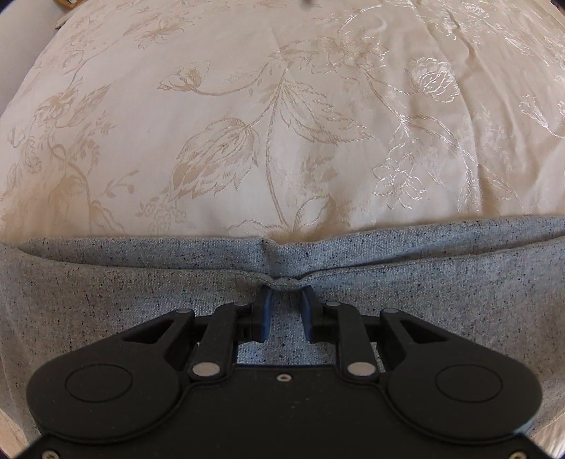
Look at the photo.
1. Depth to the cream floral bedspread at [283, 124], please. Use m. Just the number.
0.161
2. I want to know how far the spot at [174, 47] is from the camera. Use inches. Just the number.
8.0
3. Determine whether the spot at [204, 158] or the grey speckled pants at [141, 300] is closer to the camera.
grey speckled pants at [141, 300]
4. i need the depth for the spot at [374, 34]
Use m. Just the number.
0.185
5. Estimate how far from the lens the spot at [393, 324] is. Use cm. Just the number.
8.1
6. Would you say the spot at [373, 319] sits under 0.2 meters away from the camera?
Yes.
